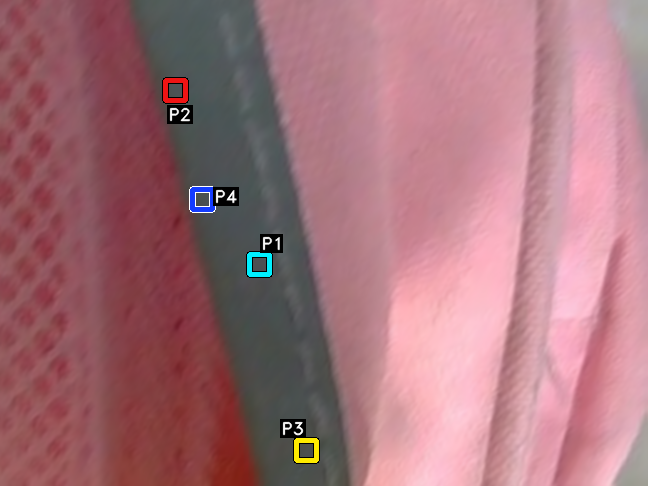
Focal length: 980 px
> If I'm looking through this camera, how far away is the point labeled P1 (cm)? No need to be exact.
7
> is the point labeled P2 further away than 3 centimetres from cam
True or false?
true
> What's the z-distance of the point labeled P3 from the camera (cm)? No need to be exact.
7
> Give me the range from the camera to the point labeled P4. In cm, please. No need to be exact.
7
